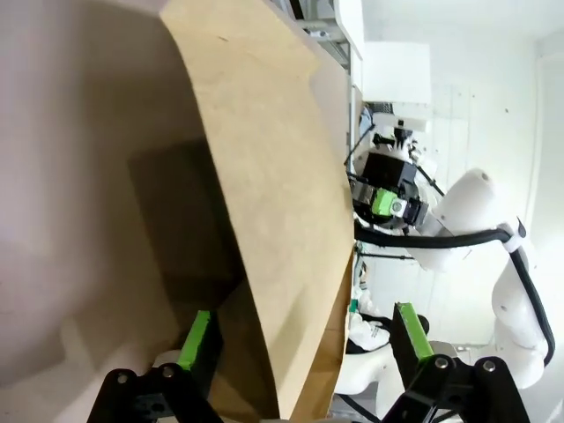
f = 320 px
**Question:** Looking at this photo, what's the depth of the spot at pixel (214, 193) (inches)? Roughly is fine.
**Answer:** 9

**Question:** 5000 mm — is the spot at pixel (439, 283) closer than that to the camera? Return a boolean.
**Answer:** true

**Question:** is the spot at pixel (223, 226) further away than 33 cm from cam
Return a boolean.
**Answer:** false

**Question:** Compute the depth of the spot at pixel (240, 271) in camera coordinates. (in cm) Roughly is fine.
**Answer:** 28

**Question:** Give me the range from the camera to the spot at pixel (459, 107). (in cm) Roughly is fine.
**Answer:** 263

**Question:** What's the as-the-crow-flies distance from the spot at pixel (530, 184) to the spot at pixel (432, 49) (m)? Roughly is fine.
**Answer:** 1.66

